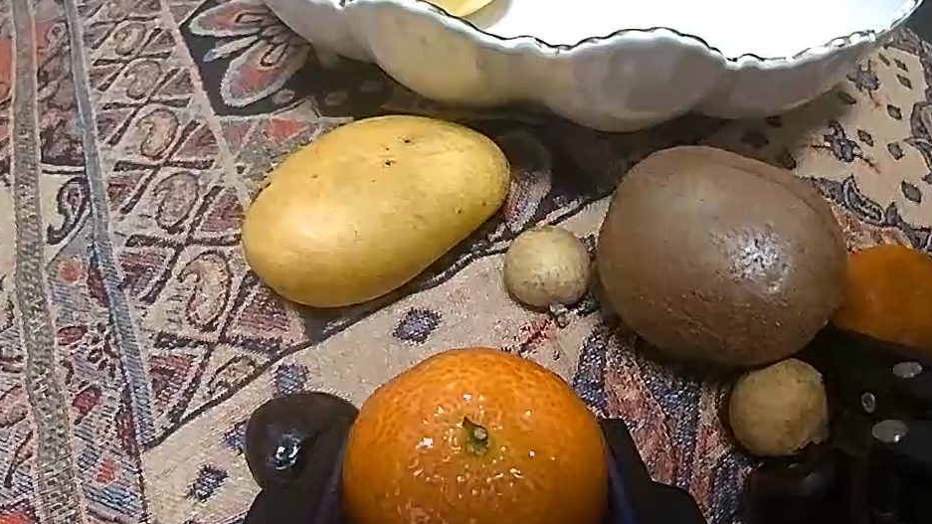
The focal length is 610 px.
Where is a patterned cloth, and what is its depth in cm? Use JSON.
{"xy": [14, 250], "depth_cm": 17.5}
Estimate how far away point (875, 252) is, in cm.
14.3
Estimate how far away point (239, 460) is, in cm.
14.1
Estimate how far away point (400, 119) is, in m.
0.17
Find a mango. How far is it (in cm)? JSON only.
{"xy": [377, 210], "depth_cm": 15.1}
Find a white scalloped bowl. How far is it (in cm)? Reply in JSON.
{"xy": [680, 81], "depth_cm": 14.3}
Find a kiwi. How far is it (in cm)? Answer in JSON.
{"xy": [720, 255], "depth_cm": 12.5}
